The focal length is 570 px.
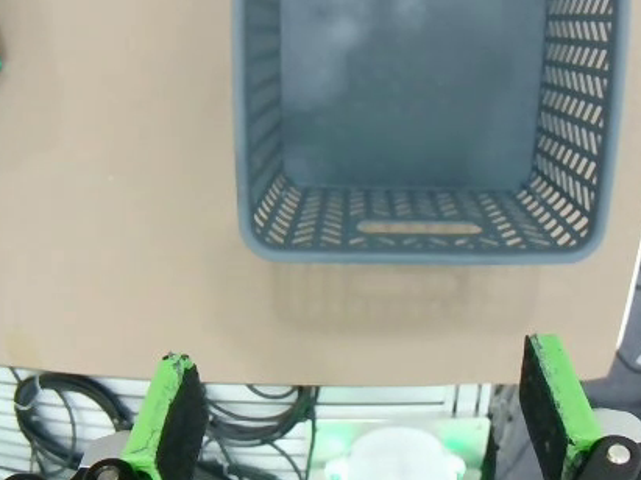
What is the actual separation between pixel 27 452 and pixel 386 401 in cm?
57.7

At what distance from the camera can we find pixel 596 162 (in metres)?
0.32

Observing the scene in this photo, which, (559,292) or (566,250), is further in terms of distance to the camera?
(559,292)

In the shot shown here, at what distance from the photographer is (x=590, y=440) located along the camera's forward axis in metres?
0.09

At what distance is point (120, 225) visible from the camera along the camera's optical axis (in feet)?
1.55

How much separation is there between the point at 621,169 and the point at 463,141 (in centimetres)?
14.0

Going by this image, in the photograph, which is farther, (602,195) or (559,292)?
(559,292)

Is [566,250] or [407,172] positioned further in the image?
[407,172]

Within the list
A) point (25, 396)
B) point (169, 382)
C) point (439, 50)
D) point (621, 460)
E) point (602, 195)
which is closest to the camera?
point (621, 460)

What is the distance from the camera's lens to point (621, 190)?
0.43 m

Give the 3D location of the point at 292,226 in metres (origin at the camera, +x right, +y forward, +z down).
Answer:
(-0.019, 0.375, -0.009)

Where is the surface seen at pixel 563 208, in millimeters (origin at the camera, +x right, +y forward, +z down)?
(170, 370, -22)

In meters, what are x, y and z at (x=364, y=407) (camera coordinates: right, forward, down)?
(0.052, 0.683, 0.209)

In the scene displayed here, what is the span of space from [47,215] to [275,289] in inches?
8.63

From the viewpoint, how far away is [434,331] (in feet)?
1.57

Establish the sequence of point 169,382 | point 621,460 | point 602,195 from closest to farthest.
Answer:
point 621,460 → point 169,382 → point 602,195

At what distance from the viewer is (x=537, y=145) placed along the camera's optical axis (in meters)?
0.42

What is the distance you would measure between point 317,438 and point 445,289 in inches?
13.17

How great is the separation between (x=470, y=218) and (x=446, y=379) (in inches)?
6.78

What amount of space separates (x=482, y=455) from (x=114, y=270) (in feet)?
1.70

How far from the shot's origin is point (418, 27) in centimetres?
40.4

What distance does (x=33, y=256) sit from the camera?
488 millimetres

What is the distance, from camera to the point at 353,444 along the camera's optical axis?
2.282ft
